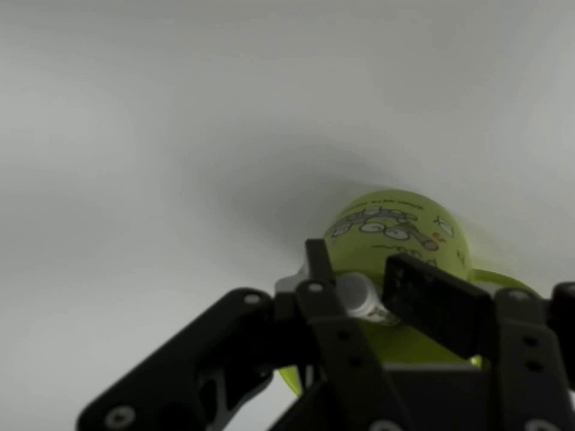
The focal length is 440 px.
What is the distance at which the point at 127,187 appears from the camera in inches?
12.65

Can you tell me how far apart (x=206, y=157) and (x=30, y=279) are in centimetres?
24.7

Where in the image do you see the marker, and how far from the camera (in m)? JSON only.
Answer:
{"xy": [356, 293], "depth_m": 0.159}

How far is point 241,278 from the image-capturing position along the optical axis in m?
0.319

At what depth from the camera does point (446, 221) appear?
0.233 metres

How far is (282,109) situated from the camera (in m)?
0.256

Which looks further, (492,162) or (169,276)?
(169,276)

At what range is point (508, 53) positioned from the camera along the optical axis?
0.207 metres

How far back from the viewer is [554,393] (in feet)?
0.257

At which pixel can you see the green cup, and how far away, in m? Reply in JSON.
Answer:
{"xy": [397, 233], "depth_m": 0.199}

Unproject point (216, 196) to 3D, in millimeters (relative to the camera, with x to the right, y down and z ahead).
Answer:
(-48, -13, 297)

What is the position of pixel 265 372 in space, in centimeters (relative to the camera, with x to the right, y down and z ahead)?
(-0.6, 4.4, 12.1)

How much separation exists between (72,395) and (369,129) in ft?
1.430

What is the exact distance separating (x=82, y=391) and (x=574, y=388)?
473mm

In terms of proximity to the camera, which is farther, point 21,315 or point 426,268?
point 21,315

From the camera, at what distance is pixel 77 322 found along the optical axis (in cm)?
41.3

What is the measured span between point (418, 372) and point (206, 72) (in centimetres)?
21.9

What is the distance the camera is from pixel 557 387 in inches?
3.13

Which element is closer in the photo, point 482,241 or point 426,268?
point 426,268
